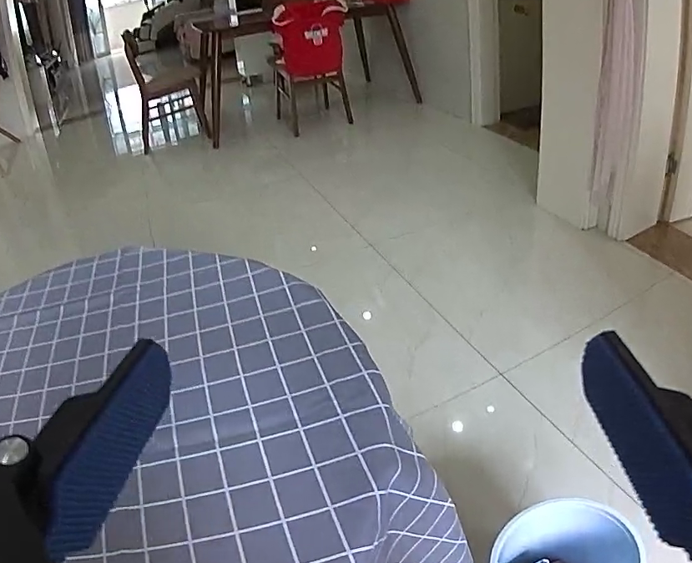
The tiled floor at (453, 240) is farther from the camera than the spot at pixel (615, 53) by 1.6 ft.
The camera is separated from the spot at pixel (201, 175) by 8.6 ft.
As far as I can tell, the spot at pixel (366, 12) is 9.8 ft from the camera.
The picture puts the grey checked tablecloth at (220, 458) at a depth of 1.1 ft.
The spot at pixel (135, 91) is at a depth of 14.4 ft.
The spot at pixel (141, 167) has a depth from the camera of 9.4 ft.
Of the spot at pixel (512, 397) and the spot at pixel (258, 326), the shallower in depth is the spot at pixel (258, 326).
